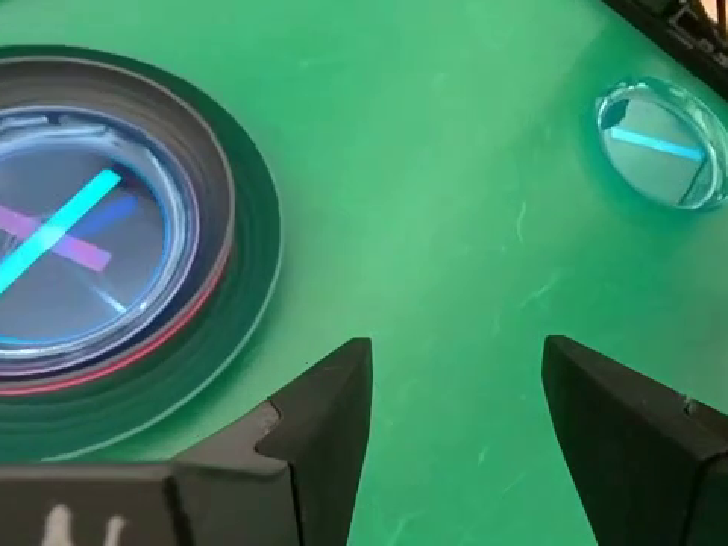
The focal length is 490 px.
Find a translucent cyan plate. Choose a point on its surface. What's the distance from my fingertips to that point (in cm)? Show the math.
Where the fingertips would meet: pixel (454, 364), depth ≈ 11.0 cm
Translucent cyan plate: pixel (666, 143), depth ≈ 47.6 cm
Ahead = object depth - fingertip depth = 47.6 - 11.0 = 36.6 cm
Right of the fingertips ≈ 24.1 cm
Down from the fingertips ≈ -15.1 cm
Distance = √(ahead² + right² + down²) = √(36.6² + 24.1² + (-15.1)²) = 46.4 cm
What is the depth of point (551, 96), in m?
0.457
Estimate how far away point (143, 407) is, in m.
0.243
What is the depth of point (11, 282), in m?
0.255
